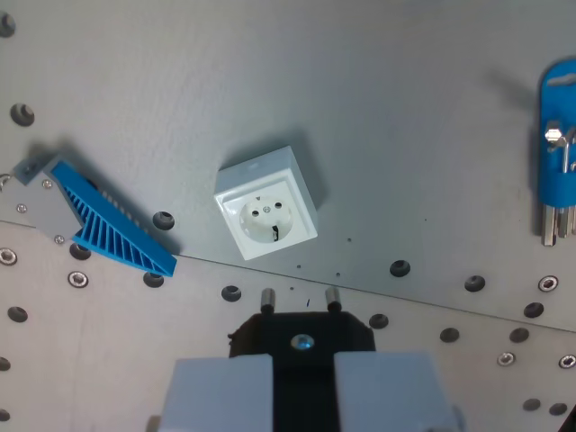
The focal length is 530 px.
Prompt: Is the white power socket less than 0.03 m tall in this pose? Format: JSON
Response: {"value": false}

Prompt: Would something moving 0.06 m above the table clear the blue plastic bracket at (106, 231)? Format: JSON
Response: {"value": true}

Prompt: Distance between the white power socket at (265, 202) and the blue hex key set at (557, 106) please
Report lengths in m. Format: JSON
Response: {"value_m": 0.232}

